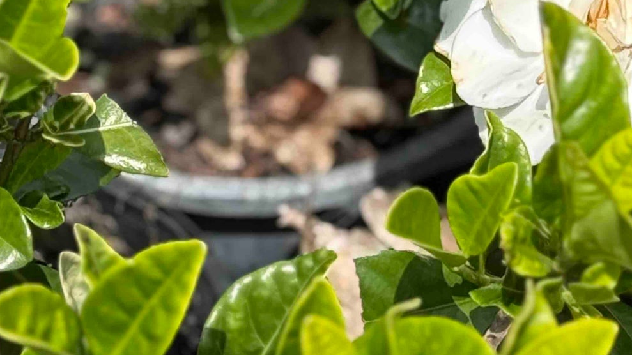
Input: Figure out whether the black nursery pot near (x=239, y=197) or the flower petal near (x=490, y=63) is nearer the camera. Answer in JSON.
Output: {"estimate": "flower petal"}
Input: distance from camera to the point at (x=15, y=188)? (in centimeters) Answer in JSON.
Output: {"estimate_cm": 73.2}
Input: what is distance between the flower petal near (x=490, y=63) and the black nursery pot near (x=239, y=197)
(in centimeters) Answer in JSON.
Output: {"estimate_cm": 17.9}
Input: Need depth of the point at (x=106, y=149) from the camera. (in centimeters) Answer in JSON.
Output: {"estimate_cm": 73.5}
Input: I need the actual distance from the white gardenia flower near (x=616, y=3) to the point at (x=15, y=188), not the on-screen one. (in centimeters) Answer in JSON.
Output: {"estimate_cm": 17.8}
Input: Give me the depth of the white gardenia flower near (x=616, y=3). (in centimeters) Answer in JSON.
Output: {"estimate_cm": 73.1}
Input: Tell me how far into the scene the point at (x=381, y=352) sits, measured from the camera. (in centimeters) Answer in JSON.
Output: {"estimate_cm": 66.3}
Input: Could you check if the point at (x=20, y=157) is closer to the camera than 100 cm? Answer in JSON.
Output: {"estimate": true}
